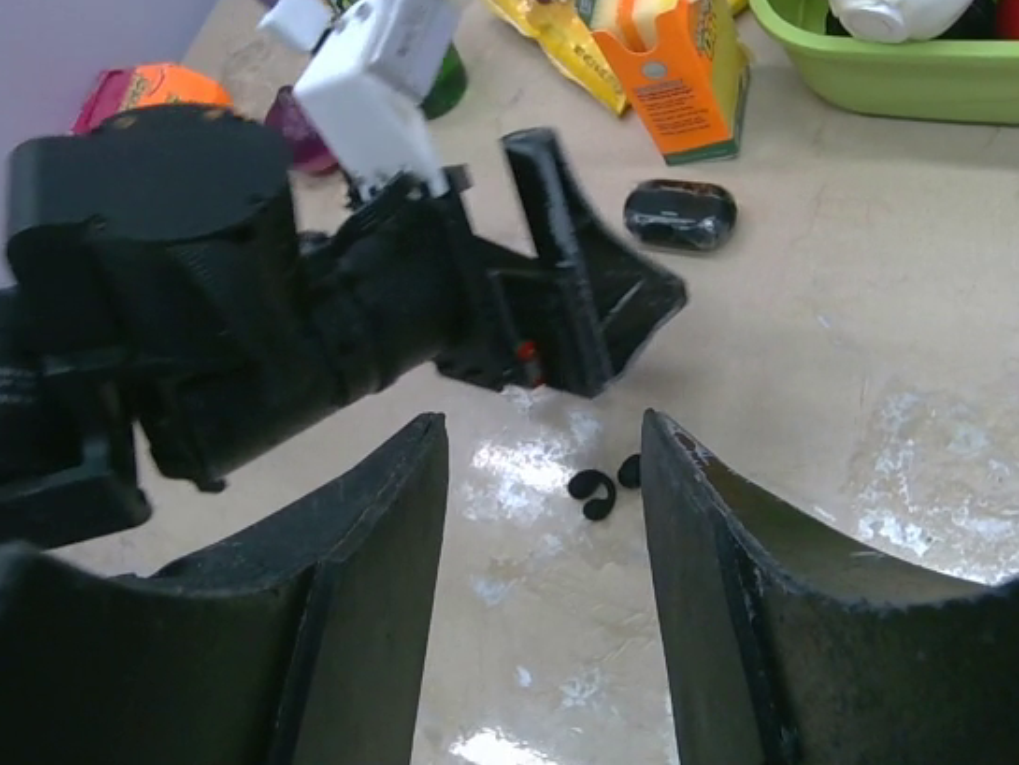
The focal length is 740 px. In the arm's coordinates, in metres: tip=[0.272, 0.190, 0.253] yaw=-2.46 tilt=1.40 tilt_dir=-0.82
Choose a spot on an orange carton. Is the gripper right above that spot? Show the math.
Orange carton: at (651, 0)
Where the gripper would land: (747, 608)
Offset right in the image ≈ 0.012 m (measured in the arm's xy plane; from this camera angle, the point appears left of the landing spot)
Offset up in the image ≈ 0.264 m
Image right, in the arm's axes = (cos(yaw), sin(yaw)) = (cos(-2.46), sin(-2.46)) = (-0.777, -0.630)
Image up, in the arm's axes = (-sin(yaw), cos(yaw)) = (0.630, -0.777)
Move = offset right × image right + offset up × image up = 0.012 × (-0.777, -0.630) + 0.264 × (0.630, -0.777) = (0.157, -0.213) m
Target = tip + move = (0.272, 0.190) + (0.157, -0.213) = (0.429, -0.023) m
Distance to move = √(0.157² + (-0.213)²) = 0.265 m
Lined up (within 0.02 m)? 0.265 ≥ 0.02, so no
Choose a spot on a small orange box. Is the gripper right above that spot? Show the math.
Small orange box: at (688, 85)
Where the gripper would land: (747, 608)
Offset right in the image ≈ 0.017 m (measured in the arm's xy plane; from this camera angle, the point appears left of the landing spot)
Offset up in the image ≈ 0.254 m
Image right, in the arm's axes = (cos(yaw), sin(yaw)) = (cos(-2.46), sin(-2.46)) = (-0.777, -0.630)
Image up, in the arm's axes = (-sin(yaw), cos(yaw)) = (0.630, -0.777)
Move = offset right × image right + offset up × image up = 0.017 × (-0.777, -0.630) + 0.254 × (0.630, -0.777) = (0.147, -0.208) m
Target = tip + move = (0.272, 0.190) + (0.147, -0.208) = (0.419, -0.018) m
Distance to move = √(0.147² + (-0.208)²) = 0.255 m
Lined up (within 0.02 m)? 0.255 ≥ 0.02, so no
